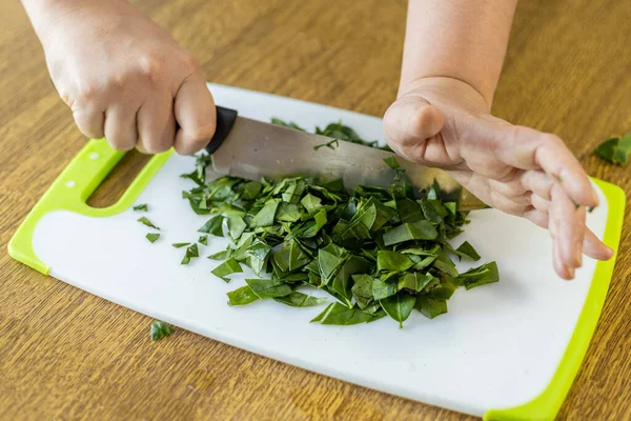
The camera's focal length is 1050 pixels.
### what length is the green leaf piece near 301,300
[m]
Approx. 0.031 m.

### Camera-to-green leaf piece near 301,300 range? [m]
Approx. 0.638 m.

